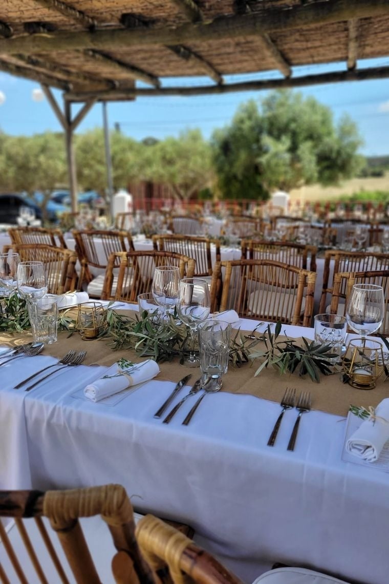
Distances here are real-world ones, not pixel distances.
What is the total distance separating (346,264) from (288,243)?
415 mm

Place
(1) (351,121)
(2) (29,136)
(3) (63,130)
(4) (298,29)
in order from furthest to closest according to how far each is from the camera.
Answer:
(1) (351,121)
(2) (29,136)
(3) (63,130)
(4) (298,29)

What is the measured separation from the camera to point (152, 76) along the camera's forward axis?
251 inches

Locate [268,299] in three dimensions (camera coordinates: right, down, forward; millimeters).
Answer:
(468, 47, 2934)

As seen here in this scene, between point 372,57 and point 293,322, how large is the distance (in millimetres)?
4450

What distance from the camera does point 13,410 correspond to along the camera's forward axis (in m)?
1.19

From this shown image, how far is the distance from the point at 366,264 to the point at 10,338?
2190 mm

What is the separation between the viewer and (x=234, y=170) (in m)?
17.7

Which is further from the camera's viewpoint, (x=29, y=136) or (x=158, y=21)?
(x=29, y=136)

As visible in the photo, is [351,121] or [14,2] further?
[351,121]

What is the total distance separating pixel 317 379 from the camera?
128 centimetres

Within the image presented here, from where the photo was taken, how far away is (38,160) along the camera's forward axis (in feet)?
41.3

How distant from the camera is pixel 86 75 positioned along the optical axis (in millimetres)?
6734

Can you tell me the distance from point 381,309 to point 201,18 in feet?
11.1

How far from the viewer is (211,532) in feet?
3.51

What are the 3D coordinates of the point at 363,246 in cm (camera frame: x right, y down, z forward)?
(163, -44, 446)

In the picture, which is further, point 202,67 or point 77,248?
point 202,67

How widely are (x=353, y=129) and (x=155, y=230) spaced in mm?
15718

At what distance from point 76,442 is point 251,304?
5.79ft

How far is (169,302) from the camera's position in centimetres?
171

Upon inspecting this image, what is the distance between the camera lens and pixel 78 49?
4.99m

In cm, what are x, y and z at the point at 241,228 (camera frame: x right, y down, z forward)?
(55, -74, 541)

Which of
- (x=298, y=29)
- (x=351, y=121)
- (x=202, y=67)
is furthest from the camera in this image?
(x=351, y=121)
